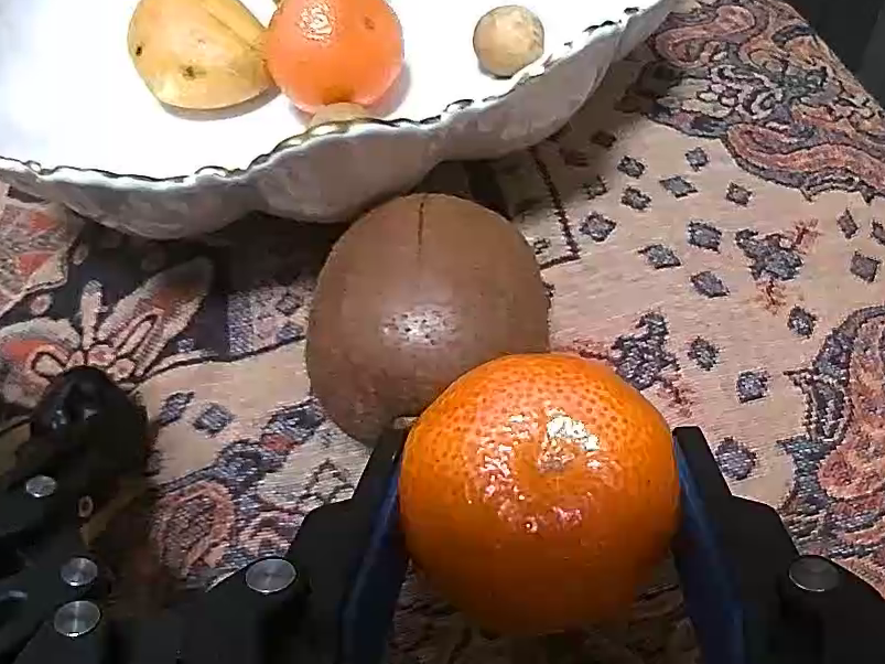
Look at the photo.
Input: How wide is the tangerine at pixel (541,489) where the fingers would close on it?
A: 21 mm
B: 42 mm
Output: B: 42 mm
